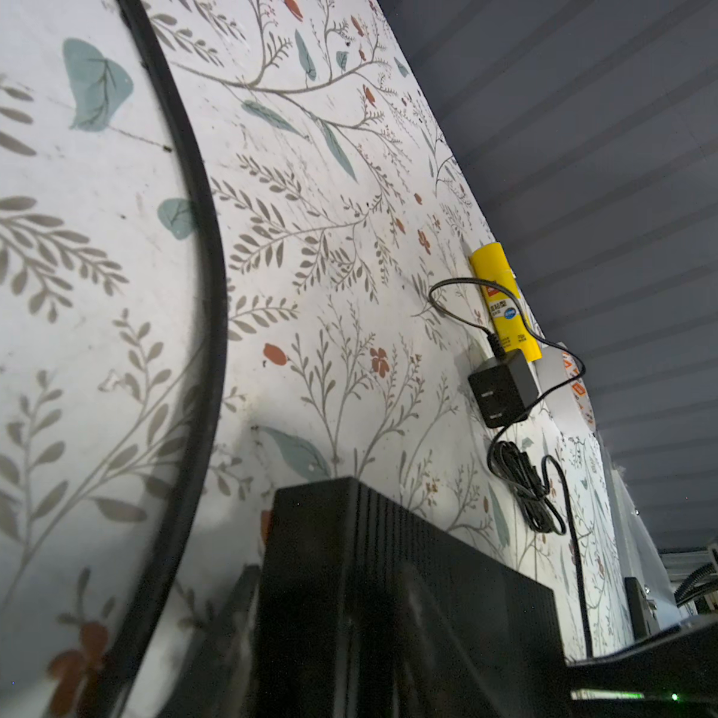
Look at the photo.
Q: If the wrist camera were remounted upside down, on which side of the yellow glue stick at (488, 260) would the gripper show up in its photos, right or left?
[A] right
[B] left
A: [A]
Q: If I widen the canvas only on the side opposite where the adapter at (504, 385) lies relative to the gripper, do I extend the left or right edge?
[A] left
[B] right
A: [A]
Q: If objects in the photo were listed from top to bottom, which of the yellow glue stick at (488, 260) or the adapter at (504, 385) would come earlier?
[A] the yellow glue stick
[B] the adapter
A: [A]
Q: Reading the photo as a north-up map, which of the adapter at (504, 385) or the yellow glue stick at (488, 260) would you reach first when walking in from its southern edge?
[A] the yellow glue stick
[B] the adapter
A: [B]
